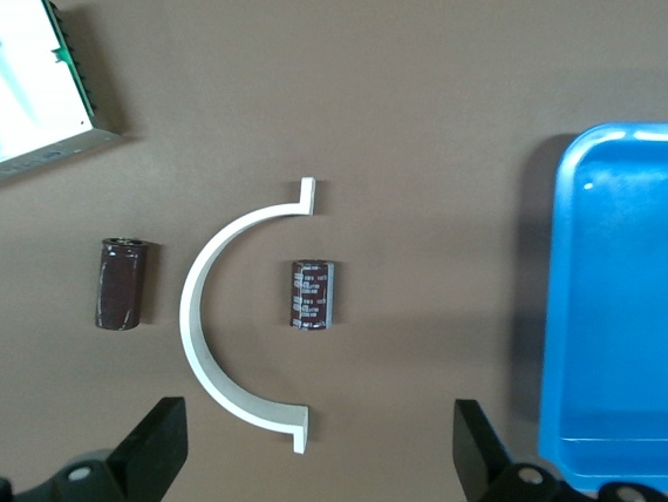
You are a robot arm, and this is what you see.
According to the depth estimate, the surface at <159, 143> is 13.0 inches from the camera.
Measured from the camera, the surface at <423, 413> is 13.7 inches away.
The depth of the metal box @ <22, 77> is 11.3 inches.
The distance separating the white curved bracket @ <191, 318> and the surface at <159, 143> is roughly 5.0 inches.
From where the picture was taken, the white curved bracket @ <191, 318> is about 12.7 inches away.
